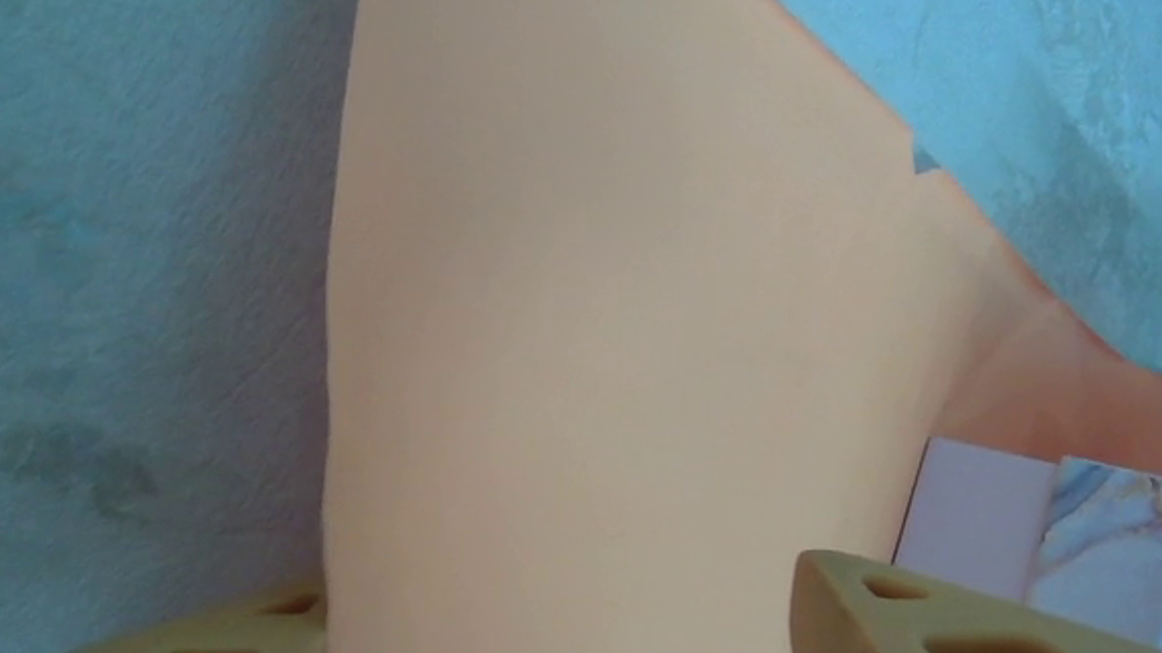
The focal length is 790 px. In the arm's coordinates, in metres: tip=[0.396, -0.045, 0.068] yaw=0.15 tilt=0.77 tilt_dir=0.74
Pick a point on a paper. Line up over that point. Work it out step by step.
Paper: pixel (587, 328)
Where the gripper would land: (401, 494)
Offset right in the picture ≈ 0.038 m
Offset up in the picture ≈ 0.026 m
Picture right, in the arm's axes = (cos(yaw), sin(yaw)) = (cos(0.15), sin(0.15)) = (0.989, 0.149)
Picture up, in the arm's axes = (-sin(yaw), cos(yaw)) = (-0.149, 0.989)
Move = offset right · picture right + offset up · picture up = 0.038 · (0.989, 0.149) + 0.026 · (-0.149, 0.989) = (0.034, 0.031) m
New position = tip + move = (0.396, -0.045) + (0.034, 0.031) = (0.430, -0.014) m
Distance to move = √(0.034² + 0.031²) = 0.046 m
Already lined up (within 0.02 m)? 0.046 ≥ 0.02, so no
